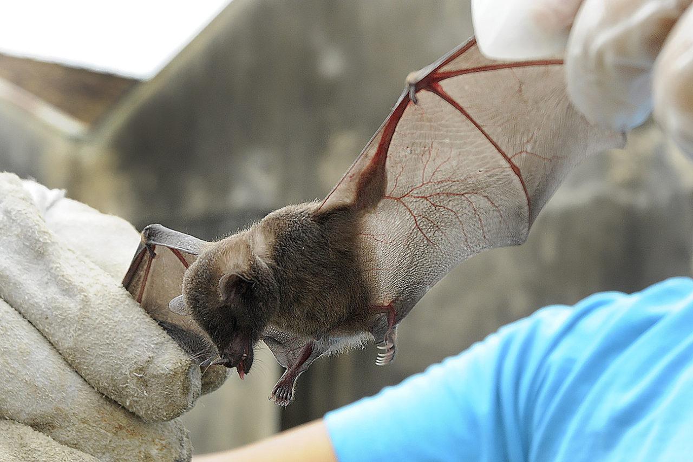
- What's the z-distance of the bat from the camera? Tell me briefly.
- Close to 26.2 cm.
